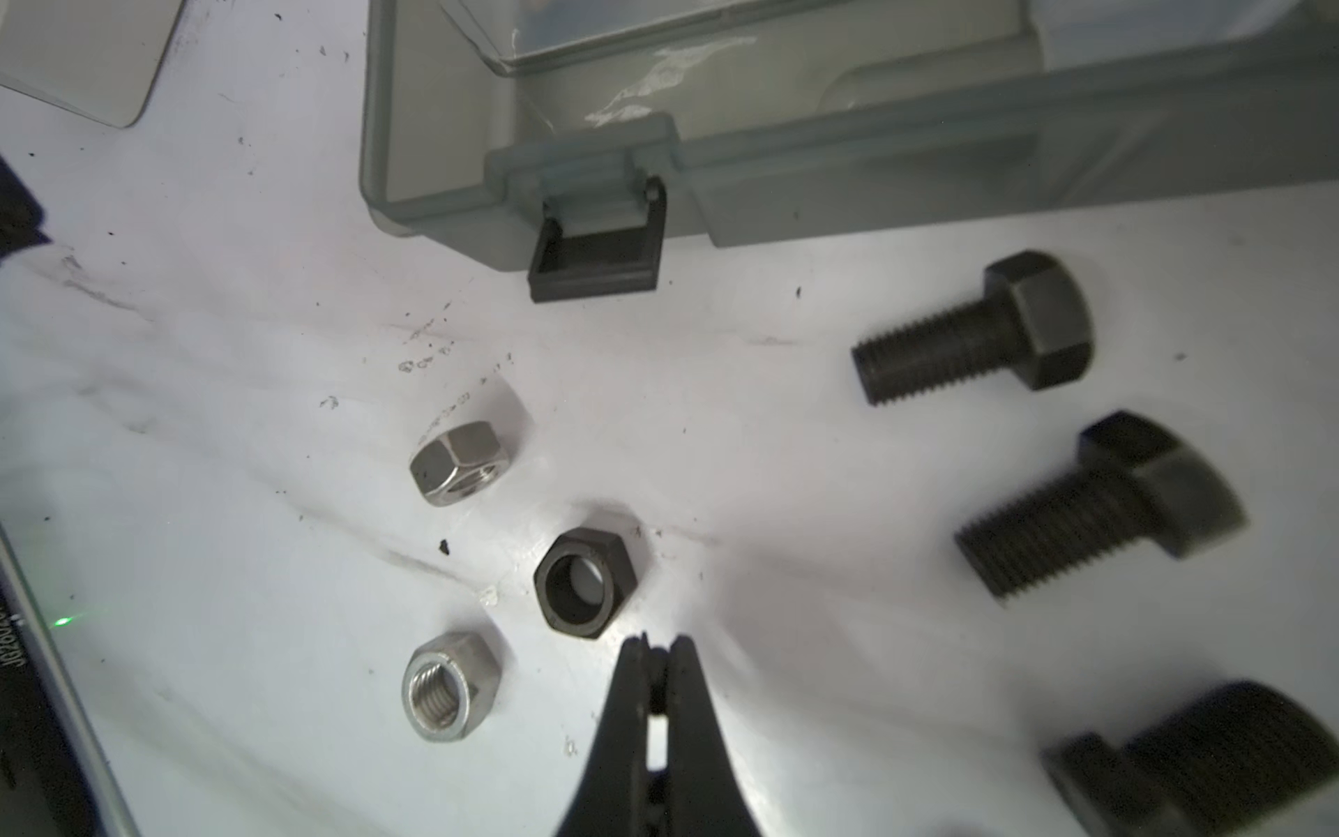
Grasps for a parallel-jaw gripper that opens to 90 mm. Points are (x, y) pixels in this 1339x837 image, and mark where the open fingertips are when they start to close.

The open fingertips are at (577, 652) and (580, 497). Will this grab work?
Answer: Yes

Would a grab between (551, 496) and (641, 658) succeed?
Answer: Yes

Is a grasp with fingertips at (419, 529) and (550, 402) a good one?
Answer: Yes

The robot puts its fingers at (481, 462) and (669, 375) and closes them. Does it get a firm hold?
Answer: No

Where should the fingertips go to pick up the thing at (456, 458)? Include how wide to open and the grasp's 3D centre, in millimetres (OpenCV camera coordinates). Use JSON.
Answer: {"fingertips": [[453, 409], [507, 515]], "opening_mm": 35, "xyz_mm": [-52, 19, 141]}

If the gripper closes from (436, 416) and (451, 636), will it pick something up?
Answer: No

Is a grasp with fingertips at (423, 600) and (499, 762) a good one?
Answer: Yes

